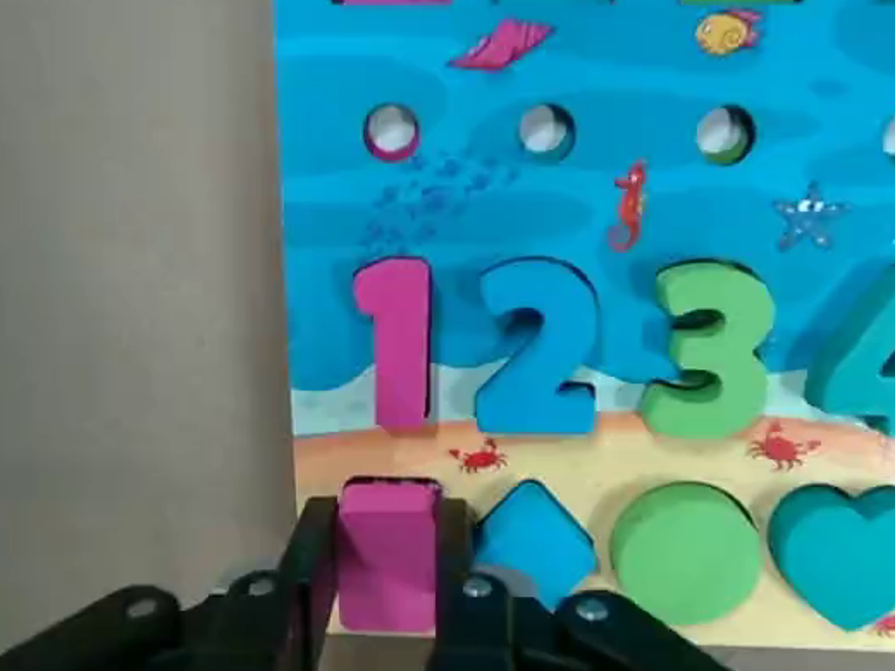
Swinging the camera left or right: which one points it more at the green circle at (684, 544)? right
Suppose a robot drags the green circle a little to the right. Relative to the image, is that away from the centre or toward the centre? away from the centre
